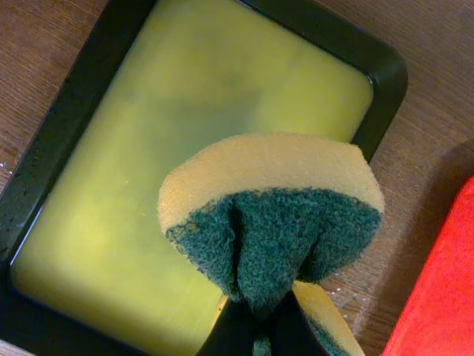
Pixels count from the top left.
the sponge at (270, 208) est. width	4 cm.
